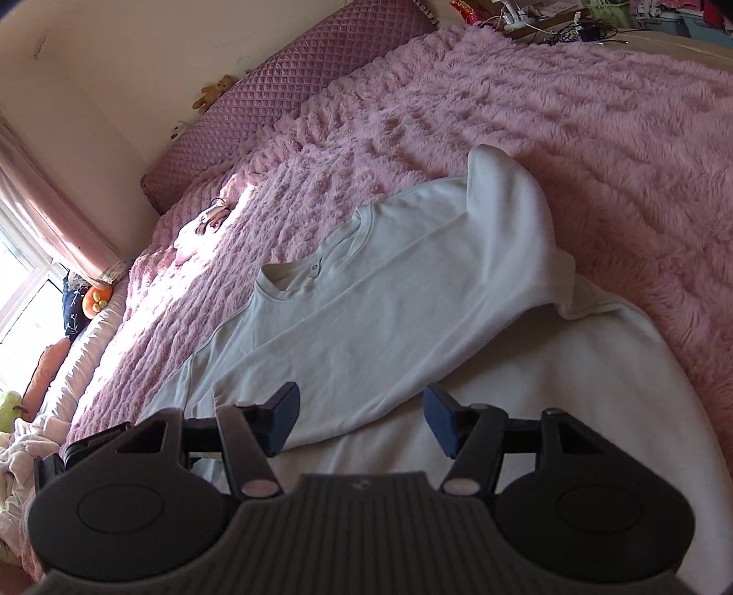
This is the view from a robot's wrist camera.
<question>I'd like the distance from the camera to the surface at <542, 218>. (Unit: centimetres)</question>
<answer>The surface at <542, 218> sits about 21.1 centimetres away.</answer>
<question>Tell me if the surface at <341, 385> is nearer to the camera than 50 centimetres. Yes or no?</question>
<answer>yes</answer>
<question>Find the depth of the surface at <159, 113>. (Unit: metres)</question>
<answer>It's 1.769 metres away.</answer>
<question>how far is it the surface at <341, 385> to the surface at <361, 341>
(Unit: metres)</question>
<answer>About 0.042 metres apart.</answer>
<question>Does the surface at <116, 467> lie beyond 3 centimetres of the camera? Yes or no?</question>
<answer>yes</answer>
